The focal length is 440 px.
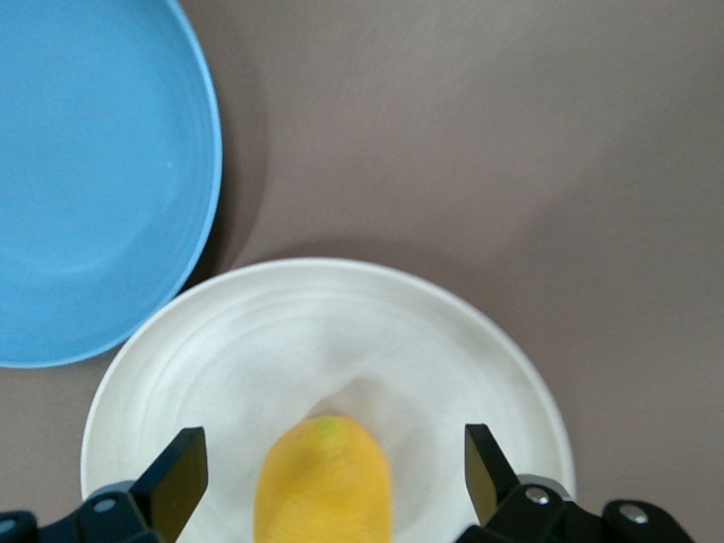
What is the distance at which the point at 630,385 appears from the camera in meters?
0.213

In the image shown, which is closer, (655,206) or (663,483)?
(655,206)

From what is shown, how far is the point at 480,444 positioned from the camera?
13.2 cm

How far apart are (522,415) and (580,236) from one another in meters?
0.088

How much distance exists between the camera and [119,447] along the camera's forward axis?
21.1cm

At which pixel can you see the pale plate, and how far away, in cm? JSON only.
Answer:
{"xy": [227, 375], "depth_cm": 21.3}

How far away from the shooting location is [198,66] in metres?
0.177

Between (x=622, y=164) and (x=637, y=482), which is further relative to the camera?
(x=637, y=482)

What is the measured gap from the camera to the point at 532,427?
199mm

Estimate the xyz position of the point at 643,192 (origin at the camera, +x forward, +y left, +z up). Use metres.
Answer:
(0.198, -0.127, 0.037)

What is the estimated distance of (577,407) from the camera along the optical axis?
218 millimetres

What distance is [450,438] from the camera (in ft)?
0.702

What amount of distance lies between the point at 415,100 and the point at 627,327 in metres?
0.147

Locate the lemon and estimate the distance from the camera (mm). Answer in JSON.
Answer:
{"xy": [325, 481], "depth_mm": 173}

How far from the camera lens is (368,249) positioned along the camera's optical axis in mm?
211

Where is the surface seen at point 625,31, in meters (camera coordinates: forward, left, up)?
(0.188, -0.113, 0.105)

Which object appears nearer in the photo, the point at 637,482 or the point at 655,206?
the point at 655,206

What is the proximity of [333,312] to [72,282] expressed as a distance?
13.0 centimetres

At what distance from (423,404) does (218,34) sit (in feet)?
0.648
